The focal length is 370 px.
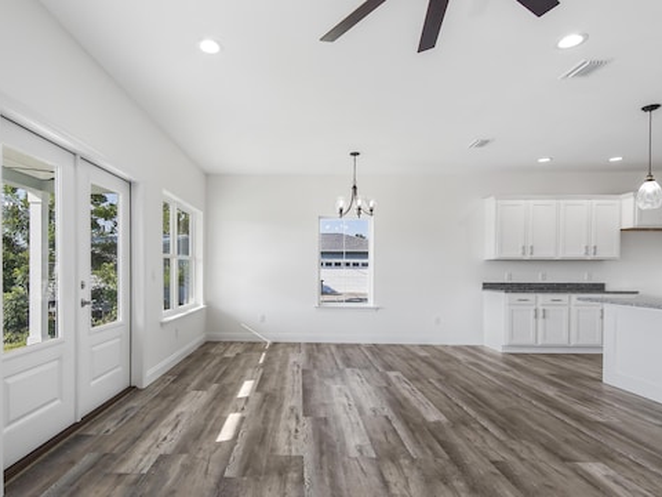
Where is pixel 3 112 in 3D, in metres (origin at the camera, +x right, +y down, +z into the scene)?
(-1.74, -0.72, 1.78)

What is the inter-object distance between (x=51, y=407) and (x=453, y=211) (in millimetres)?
5623

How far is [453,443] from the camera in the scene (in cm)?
264

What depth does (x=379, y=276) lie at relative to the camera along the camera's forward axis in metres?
5.99

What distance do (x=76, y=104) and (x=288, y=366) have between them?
3.41 metres

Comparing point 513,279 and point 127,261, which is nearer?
point 127,261

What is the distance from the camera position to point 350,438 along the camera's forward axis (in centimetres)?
263

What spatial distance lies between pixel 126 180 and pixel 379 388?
320 cm

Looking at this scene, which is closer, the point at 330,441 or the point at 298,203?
the point at 330,441

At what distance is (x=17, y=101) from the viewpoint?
1796 millimetres

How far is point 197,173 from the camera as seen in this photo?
5305 mm

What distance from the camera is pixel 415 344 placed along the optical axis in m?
5.94

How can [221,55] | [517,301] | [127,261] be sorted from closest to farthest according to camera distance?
1. [221,55]
2. [127,261]
3. [517,301]

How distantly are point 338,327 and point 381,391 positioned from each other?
227 centimetres

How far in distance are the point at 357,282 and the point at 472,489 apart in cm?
410

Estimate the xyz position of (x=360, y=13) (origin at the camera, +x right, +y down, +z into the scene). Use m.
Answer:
(0.13, -1.09, 1.73)

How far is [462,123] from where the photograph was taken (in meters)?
3.95

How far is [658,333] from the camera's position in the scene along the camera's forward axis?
3710mm

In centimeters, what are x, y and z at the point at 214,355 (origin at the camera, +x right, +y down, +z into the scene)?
(-158, 144, 480)

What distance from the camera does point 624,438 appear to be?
2893mm

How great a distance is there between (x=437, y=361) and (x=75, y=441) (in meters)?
4.08

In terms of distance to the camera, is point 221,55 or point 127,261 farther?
point 127,261

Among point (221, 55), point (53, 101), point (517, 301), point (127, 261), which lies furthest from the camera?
point (517, 301)
